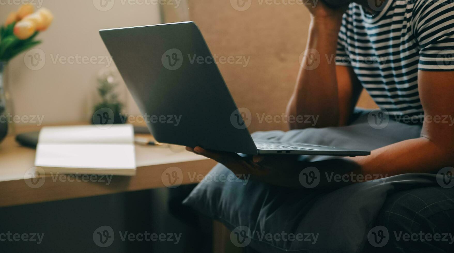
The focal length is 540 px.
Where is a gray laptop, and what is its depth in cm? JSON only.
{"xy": [188, 91], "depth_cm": 71.5}
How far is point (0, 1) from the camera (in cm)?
122.2
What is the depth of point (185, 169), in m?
0.992
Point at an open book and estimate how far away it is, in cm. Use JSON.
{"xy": [87, 149], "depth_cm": 98.1}
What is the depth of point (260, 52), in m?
1.283
